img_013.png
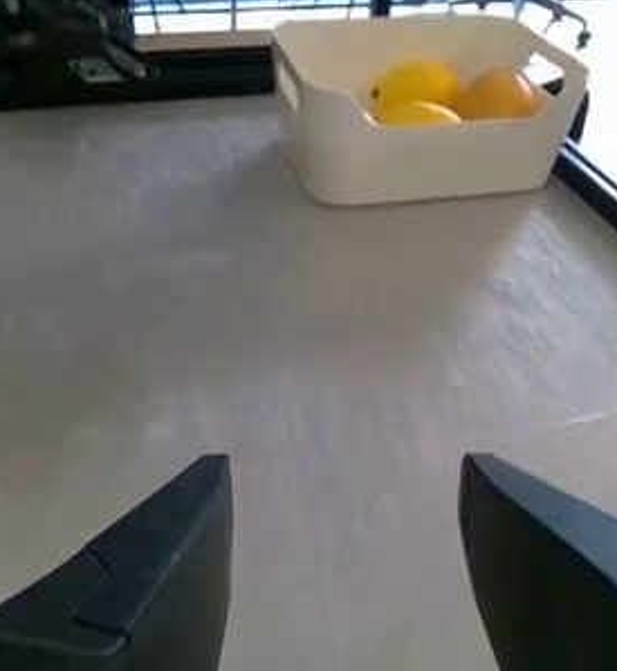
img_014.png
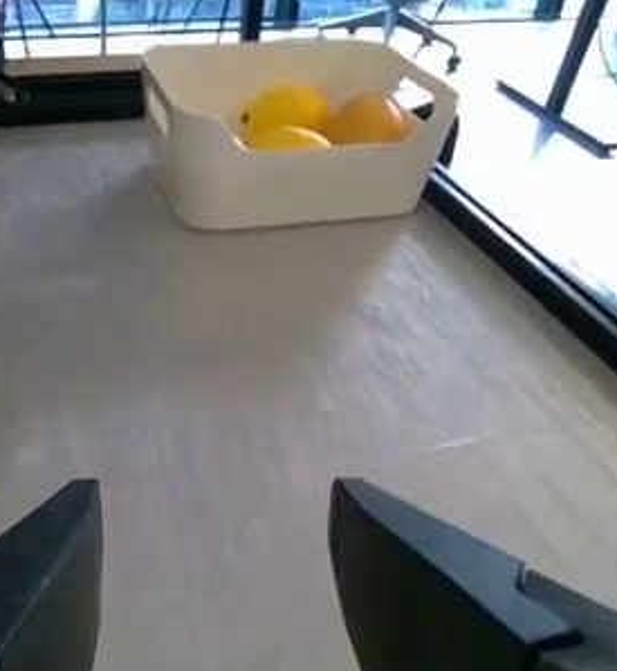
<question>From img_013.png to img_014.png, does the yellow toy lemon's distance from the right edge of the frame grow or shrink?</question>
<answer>grow</answer>
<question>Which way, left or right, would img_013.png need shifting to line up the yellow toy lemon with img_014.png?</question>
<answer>left</answer>
